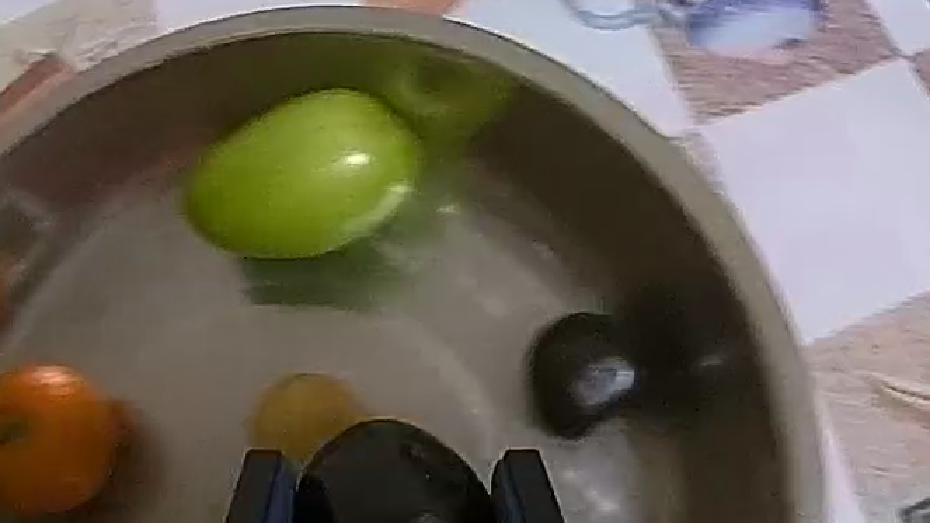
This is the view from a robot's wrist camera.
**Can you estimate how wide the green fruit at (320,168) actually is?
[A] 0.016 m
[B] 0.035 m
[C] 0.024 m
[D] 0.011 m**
B

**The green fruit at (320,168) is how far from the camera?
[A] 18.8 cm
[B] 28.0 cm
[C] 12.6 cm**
A

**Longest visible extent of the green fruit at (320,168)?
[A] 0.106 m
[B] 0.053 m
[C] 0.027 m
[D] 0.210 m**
B

